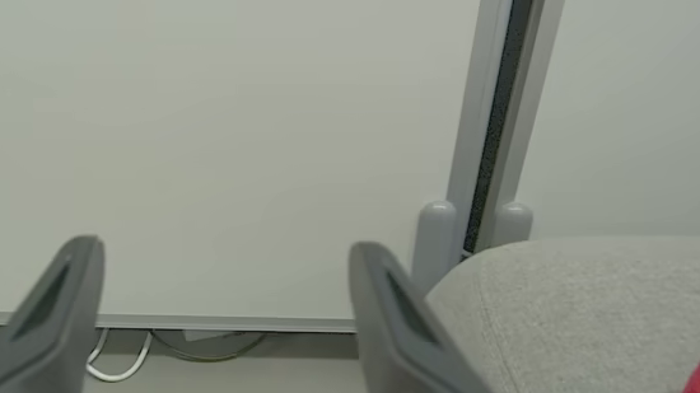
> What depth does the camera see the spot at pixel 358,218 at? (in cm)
70.0 centimetres
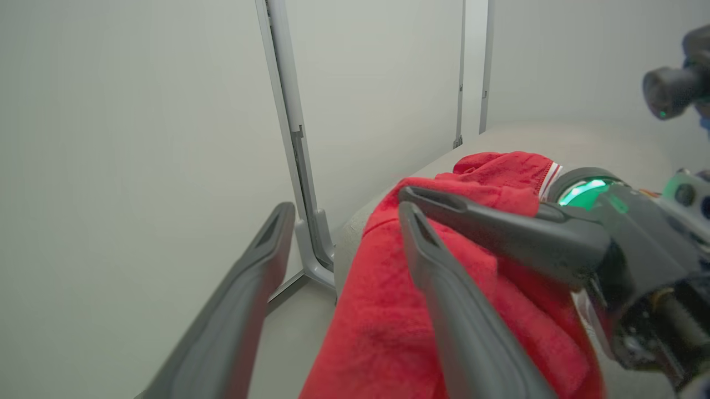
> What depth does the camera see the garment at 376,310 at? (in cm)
8.8 centimetres
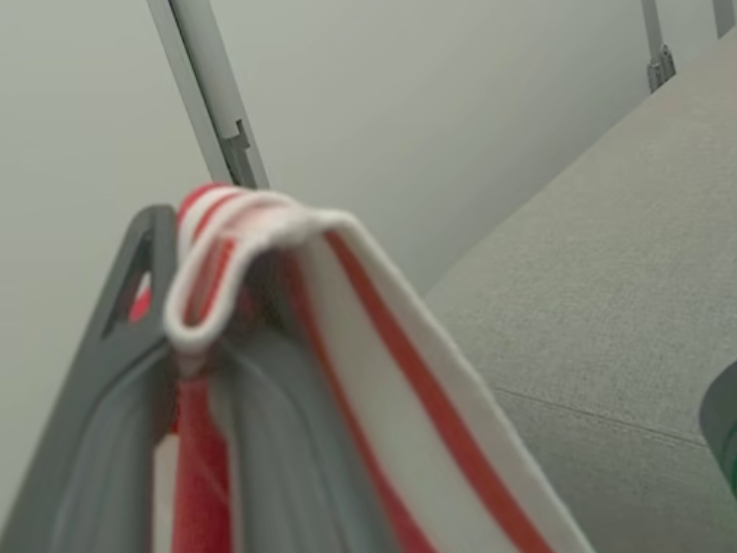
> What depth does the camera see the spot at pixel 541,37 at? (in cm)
123.0 centimetres
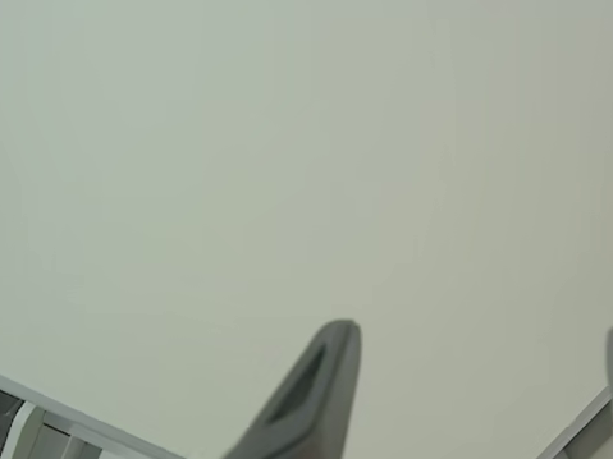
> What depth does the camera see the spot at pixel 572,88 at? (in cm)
64.4 centimetres
